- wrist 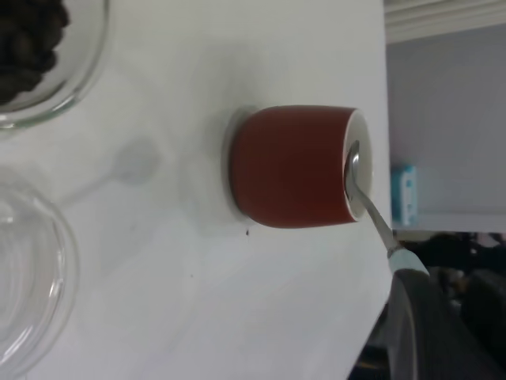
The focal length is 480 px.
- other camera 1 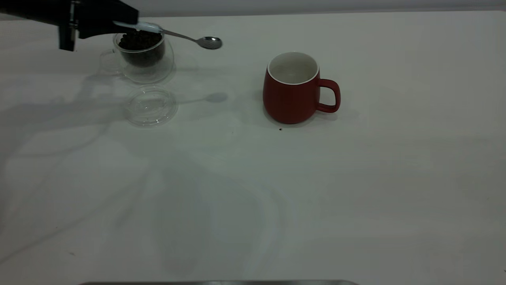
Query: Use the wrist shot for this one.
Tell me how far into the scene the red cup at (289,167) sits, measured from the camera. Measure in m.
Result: 0.324
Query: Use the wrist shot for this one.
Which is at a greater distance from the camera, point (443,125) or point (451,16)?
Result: point (443,125)
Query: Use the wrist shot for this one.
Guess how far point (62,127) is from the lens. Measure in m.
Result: 0.223
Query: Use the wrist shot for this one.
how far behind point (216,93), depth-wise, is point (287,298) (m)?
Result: 0.112
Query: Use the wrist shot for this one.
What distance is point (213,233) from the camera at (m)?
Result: 0.337
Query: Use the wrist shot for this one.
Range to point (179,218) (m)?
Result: 0.303
